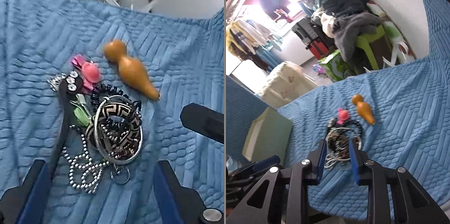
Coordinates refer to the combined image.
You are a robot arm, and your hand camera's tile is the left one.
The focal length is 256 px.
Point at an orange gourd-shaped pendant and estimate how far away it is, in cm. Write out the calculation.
Position in the image: (133, 73)
Edges: (108, 42), (155, 101)
Size in the image = sqrt((155 - 108)^2 + (101 - 42)^2) = 75 px
Real size ≈ 8.6 cm
Depth = focal length * real size / size in the image = 256 * 8.6 / 75 = 29.4 cm
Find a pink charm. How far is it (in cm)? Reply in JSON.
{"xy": [87, 71], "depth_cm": 26.8}
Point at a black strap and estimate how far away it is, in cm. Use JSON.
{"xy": [62, 128], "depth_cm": 22.4}
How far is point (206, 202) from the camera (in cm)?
25.4
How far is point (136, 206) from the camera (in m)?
0.219
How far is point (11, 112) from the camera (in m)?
0.221
